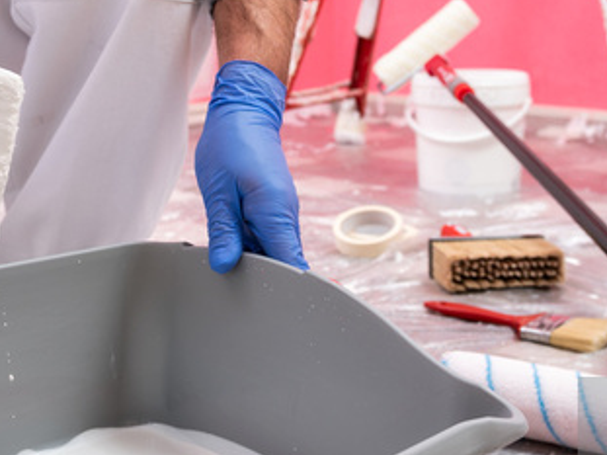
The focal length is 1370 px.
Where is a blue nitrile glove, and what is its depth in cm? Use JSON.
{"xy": [246, 170], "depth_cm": 126.0}
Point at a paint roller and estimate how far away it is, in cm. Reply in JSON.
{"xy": [600, 233], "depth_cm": 164.2}
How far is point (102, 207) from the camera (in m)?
1.416
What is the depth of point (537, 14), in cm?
325.8
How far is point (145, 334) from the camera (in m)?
1.287
